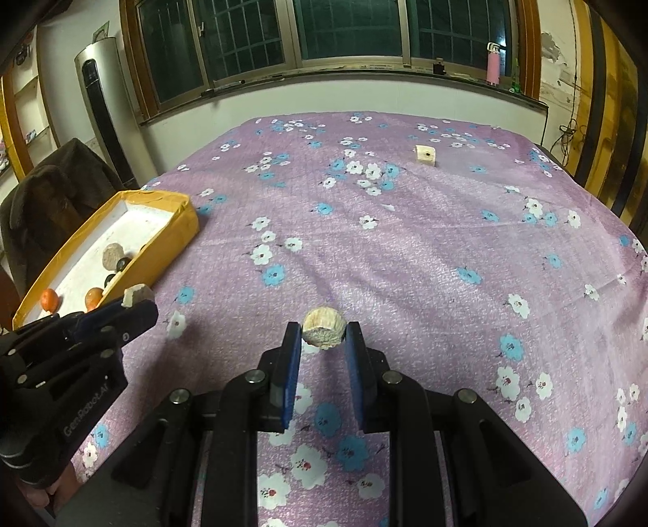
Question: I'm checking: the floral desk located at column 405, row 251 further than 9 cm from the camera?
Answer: Yep

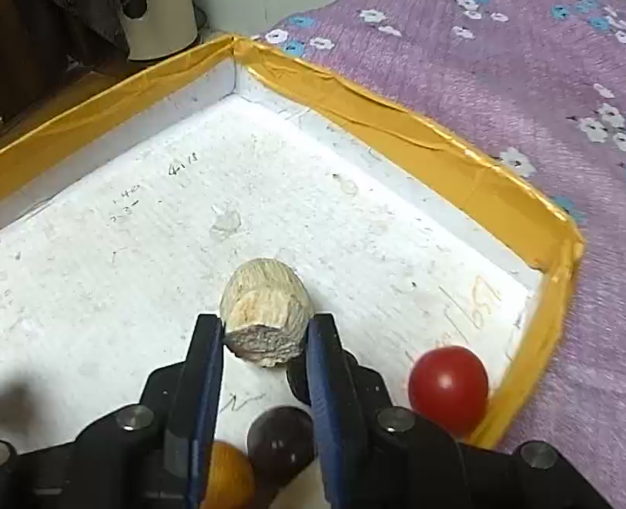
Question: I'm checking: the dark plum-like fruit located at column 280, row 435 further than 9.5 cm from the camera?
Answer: Yep

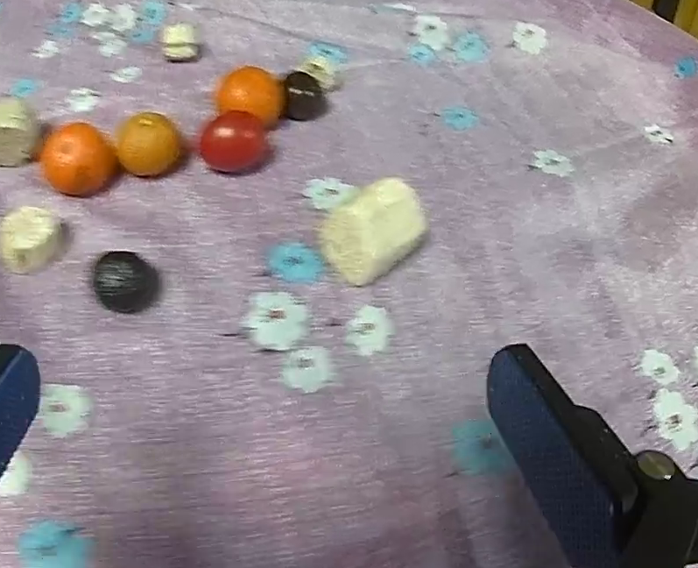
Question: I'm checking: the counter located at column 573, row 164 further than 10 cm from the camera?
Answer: Yep

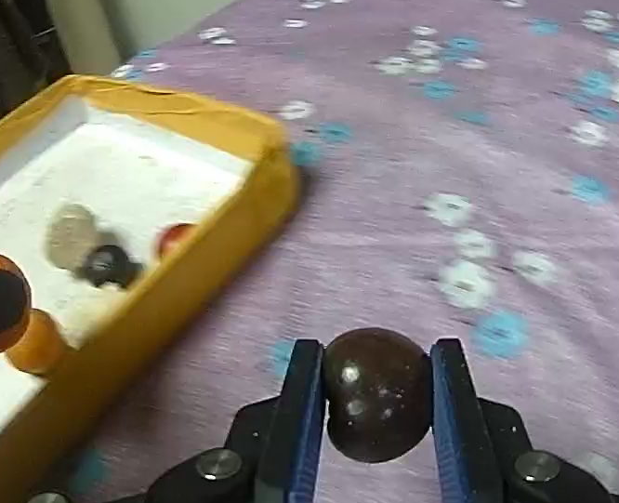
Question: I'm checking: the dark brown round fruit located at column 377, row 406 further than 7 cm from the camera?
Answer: Yep

